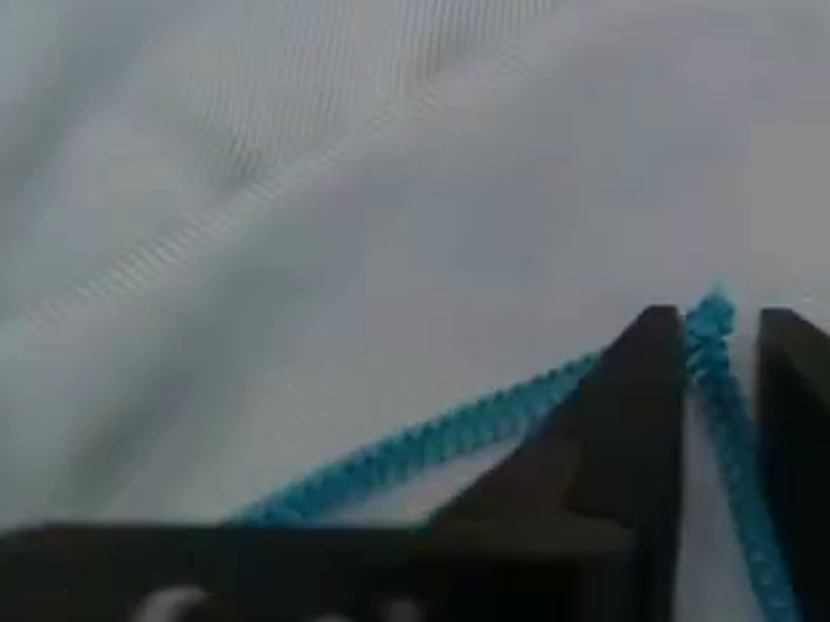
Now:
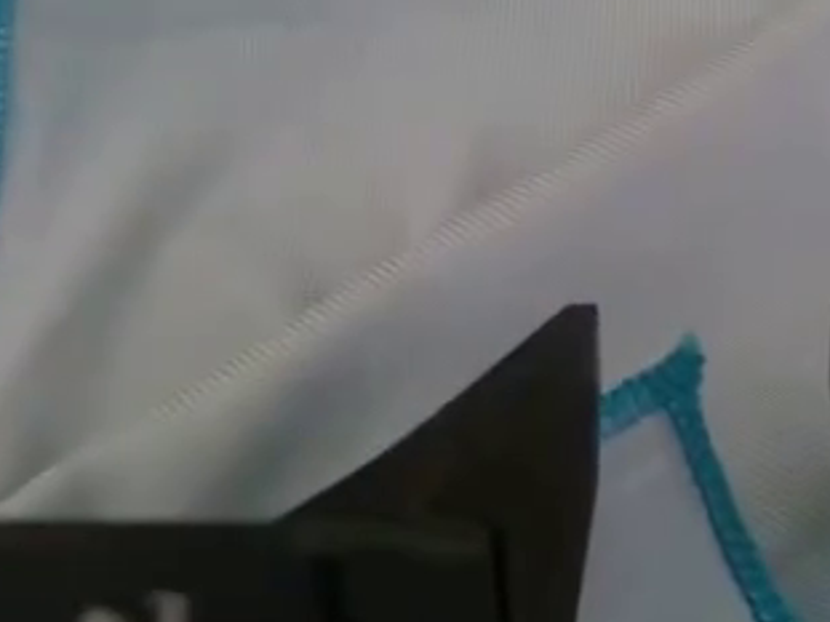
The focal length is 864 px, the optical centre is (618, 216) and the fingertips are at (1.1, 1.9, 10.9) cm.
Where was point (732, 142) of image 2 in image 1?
[717, 20]
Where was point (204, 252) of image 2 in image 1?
[117, 133]
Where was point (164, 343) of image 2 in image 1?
[69, 229]
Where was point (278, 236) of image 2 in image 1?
[203, 116]
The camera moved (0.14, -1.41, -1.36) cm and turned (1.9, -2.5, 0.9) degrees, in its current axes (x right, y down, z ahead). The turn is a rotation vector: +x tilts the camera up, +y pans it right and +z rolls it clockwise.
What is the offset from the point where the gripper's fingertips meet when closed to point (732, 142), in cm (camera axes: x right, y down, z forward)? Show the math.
In image 1: (717, 20)
Lens distortion: small
Without the rotation = (717, 20) rotated by (-1.9, 2.5, -0.9) degrees = (752, 47)
Disparity in y = 47 − 142 = -95 px
Pixels from centre = 47 − 216 = -169 px
Depth = (focal length × move down − pixels from centre × move ahead) ÷ disparity = (864 × (-1.41) − (-169) × (-1.36)) ÷ (-95) = (-1218.24 − 229.84) ÷ (-95) = -1448.08 ÷ (-95) = 15.2 cm
Right of the camera = (x − centre x) × depth ÷ focal length = (732 − 618) × 15.2 ÷ 864 = 2.0 cm
Down from the camera = (y − centre y) × depth ÷ focal length = (142 − 216) × 15.2 ÷ 864 = -1.3 cm
From the fingertips = (right, down, depth) − fingertips = (2.0, -1.3, 15.2) − (1.1, 1.9, 10.9) = (0.9, -3.2, 4.3) cm
Is that point where the fingertips would close? no
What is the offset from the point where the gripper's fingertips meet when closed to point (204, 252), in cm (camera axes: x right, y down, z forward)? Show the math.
In image 1: (117, 133)
Lens distortion: small
Without the rotation = (117, 133) rotated by (-1.9, 2.5, -0.9) degrees = (166, 171)
Disparity in y = 171 − 252 = -81 px
Pixels from centre = 171 − 216 = -45 px
Depth = (focal length × move down − pixels from centre × move ahead) ÷ disparity = (864 × (-1.41) − (-45) × (-1.36)) ÷ (-81) = (-1218.24 − 61.2) ÷ (-81) = -1279.44 ÷ (-81) = 15.8 cm
Right of the camera = (x − centre x) × depth ÷ focal length = (204 − 618) × 15.8 ÷ 864 = -7.6 cm
Down from the camera = (y − centre y) × depth ÷ focal length = (252 − 216) × 15.8 ÷ 864 = 0.7 cm
From the fingertips = (right, down, depth) − fingertips = (-7.6, 0.7, 15.8) − (1.1, 1.9, 10.9) = (-8.7, -1.2, 4.9) cm
Is that point where the fingertips would close? no
